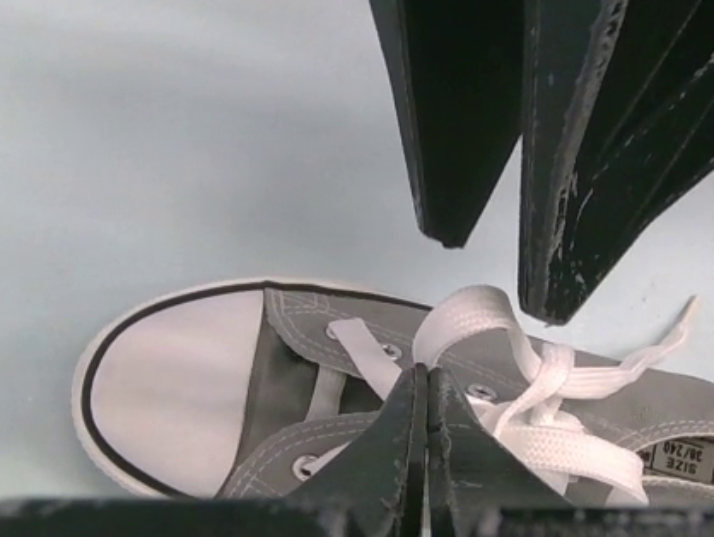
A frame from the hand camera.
Prompt: From the camera, how far is the spot at (530, 431)? Measure in centimeters. Answer in JSON.
Response: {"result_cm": 15.3}

Prompt: If you stretched a string from the spot at (503, 298) straight to the spot at (320, 2), how long would it be? Measure in centimeters. Answer in JSON.
Response: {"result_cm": 21.9}

Prompt: how far the spot at (552, 455) from the spot at (149, 62)
Measure in centimeters. Answer in JSON.
Response: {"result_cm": 23.7}

Prompt: How far away from the viewer does the spot at (552, 455) sit? Measure in centimeters. Answer in JSON.
Response: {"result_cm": 15.1}

Prompt: distance from camera to the spot at (320, 2)? Measure in centimeters. Answer in JSON.
Response: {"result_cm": 31.4}

Prompt: How far away does the spot at (503, 298) sit from the point where this was shot? Measure in centimeters. Answer in JSON.
Response: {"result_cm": 14.2}

Prompt: What's the camera depth reading for the spot at (4, 235)? Measure in centimeters. Answer in JSON.
Response: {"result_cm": 27.0}

